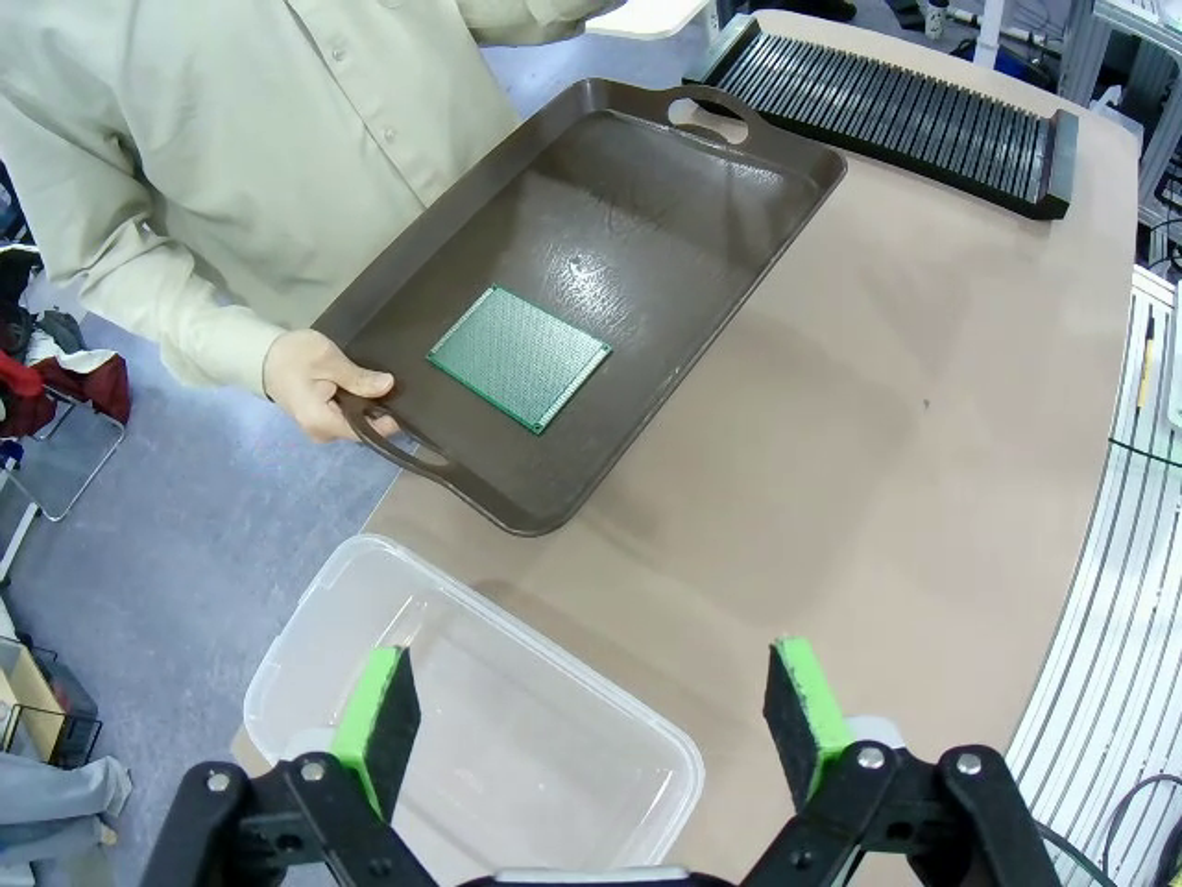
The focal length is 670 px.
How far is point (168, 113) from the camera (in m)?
0.411
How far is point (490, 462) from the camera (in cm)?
44.5
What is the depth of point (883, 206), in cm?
63.7
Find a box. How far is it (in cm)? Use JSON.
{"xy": [462, 738], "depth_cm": 51.7}
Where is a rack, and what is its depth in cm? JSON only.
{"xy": [889, 121], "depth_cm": 65.7}
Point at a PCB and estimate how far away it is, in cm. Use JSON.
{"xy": [518, 357], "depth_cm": 47.1}
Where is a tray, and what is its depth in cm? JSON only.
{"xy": [723, 187], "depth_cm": 49.5}
